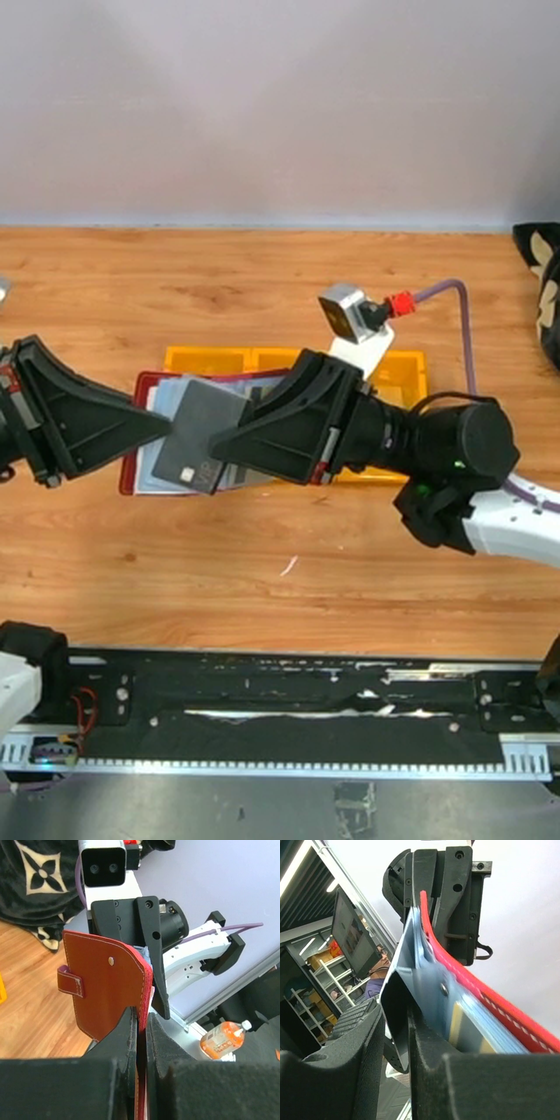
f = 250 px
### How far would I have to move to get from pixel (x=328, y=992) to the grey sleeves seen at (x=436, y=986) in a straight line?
4.46 meters.

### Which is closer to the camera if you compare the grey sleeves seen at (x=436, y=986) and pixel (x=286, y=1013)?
The grey sleeves seen at (x=436, y=986).

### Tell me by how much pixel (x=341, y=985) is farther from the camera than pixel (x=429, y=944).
4.09 meters.

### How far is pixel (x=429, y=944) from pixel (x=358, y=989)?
4.45 meters.

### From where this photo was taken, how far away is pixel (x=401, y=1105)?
2.57 meters.

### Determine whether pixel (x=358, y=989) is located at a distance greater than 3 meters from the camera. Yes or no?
Yes.

